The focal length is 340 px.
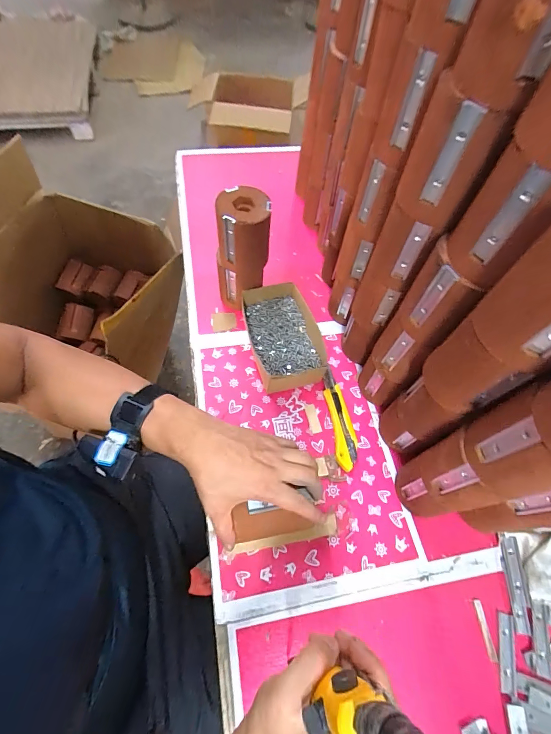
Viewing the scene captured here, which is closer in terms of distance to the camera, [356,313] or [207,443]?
[207,443]

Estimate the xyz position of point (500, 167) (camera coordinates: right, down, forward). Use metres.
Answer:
(0.168, -0.149, 0.255)

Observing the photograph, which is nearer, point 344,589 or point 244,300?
point 344,589

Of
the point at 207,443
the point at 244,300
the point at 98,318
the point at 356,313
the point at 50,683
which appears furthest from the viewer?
the point at 98,318

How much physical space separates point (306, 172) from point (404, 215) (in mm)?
451

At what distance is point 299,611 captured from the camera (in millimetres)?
423

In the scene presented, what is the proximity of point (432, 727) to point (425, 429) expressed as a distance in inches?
12.71

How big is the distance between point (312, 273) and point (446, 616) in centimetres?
58.3

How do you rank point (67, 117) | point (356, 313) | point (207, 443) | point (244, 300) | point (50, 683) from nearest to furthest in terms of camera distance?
point (50, 683)
point (207, 443)
point (356, 313)
point (244, 300)
point (67, 117)

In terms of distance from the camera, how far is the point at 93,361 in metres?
0.394

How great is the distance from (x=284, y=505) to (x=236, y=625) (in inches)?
6.58

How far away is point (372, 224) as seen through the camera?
44.0 cm

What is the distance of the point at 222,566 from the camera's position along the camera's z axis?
0.437m

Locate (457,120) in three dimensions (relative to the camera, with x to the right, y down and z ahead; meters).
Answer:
(0.139, -0.189, 0.263)

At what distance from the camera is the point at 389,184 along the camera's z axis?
39.2 cm

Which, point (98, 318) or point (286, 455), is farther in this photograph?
point (98, 318)

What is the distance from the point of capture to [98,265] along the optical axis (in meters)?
0.938

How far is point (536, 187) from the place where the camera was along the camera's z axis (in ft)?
0.768

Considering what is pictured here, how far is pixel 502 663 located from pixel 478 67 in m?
0.603

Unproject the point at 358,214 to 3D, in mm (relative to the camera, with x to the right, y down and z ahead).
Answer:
(108, -199, 447)

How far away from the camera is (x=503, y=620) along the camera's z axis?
1.403ft

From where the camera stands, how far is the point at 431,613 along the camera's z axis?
0.431m
